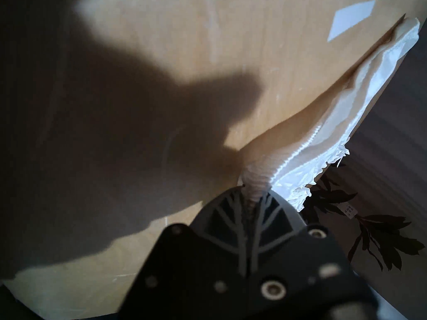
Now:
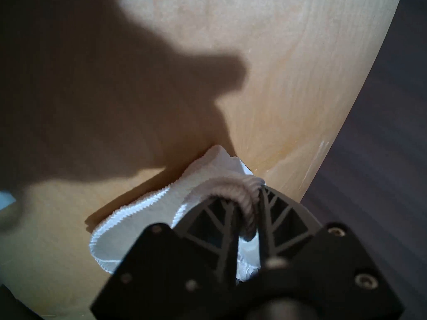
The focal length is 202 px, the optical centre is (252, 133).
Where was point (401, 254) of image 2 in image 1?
out of view
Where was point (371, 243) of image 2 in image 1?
[404, 163]
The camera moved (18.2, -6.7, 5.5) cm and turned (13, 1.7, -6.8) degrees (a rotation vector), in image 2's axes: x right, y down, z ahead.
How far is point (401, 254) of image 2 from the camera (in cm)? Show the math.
Match in image 1: out of view, so can't triangulate
Depth by eye ≈ 82.6 cm
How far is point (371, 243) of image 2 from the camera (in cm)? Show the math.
Match in image 1: (404, 163)
Lens distortion: too large to triangulate
Depth by eye ≈ 95.5 cm
